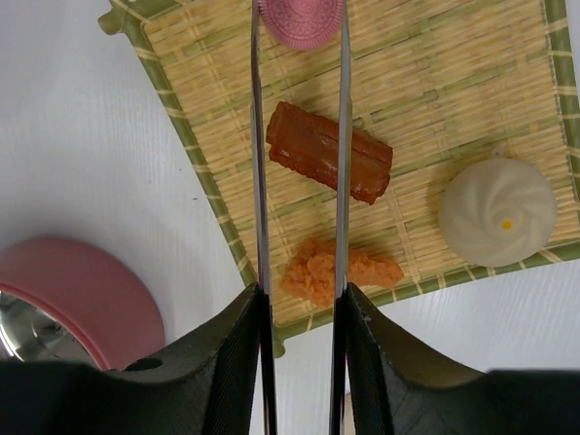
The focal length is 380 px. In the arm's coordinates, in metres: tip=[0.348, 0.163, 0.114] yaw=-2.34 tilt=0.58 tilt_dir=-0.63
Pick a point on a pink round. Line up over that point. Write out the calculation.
Pink round: pixel (304, 24)
Where the gripper would land: (317, 225)
Offset right in the image ≈ -0.008 m
Offset up in the image ≈ 0.110 m
Image right, in the arm's axes = (cos(yaw), sin(yaw)) = (cos(-2.34), sin(-2.34)) = (-0.696, -0.718)
Image up, in the arm's axes = (-sin(yaw), cos(yaw)) = (0.718, -0.696)
Move = offset right · image right + offset up · image up = -0.008 · (-0.696, -0.718) + 0.110 · (0.718, -0.696) = (0.085, -0.071) m
Goal = tip + move = (0.348, 0.163) + (0.085, -0.071) = (0.433, 0.092) m
Length of the move = √(0.085² + (-0.071)²) = 0.111 m
Lined up already (within 0.02 m)? 0.111 ≥ 0.02, so no
